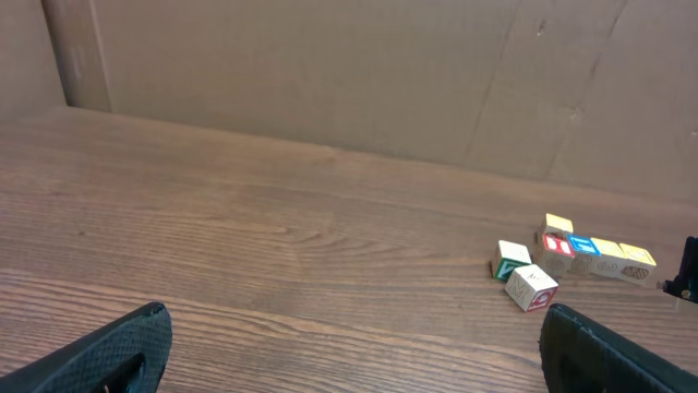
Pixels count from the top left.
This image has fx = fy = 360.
Does the end effector need a leftward or rightward shift to align with the pale block at <640, 263>?
Answer:
right
How far in front of the tool tip does the pale block at <640, 263> sit along the approach axis, ignoring sideways offset? Round it.
Answer:
about 25 centimetres
